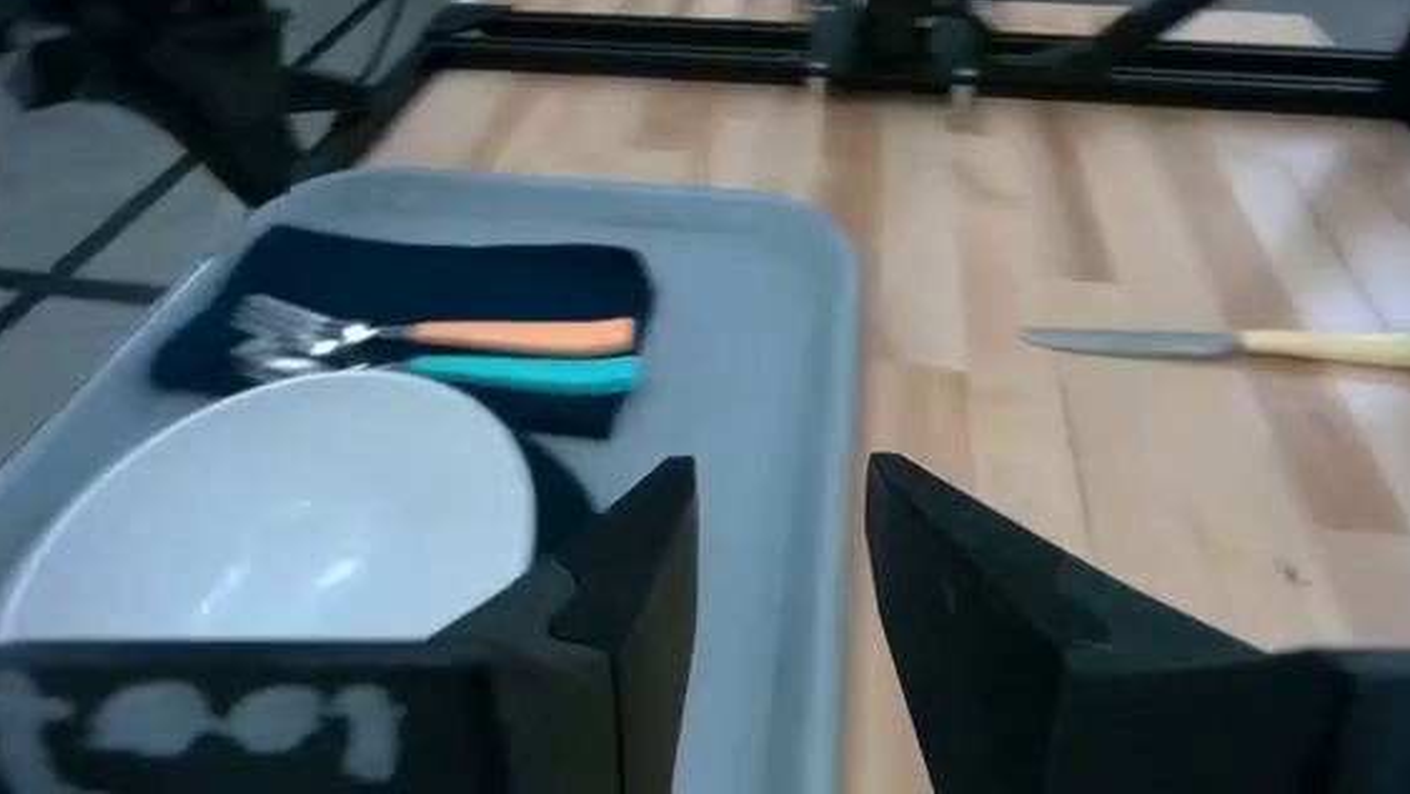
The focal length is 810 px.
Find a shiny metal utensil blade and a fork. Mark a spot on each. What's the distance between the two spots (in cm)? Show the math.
Shiny metal utensil blade: at (1143, 344), depth ≈ 41.6 cm
Fork: at (269, 316), depth ≈ 41.8 cm
Difference in the image plane ≈ 45.2 cm
Depth difference = 41.8 - 41.6 = 0.2 cm
Total distance = √(difference in the image plane² + depth difference²) = √(45.2² + 0.2²) = 45.2 cm
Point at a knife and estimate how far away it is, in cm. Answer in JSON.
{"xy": [1393, 351], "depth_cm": 39.7}
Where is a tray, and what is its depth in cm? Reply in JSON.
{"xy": [742, 404], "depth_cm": 39.1}
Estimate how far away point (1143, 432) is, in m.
0.376
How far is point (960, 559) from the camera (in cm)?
7.5
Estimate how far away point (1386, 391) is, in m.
0.390
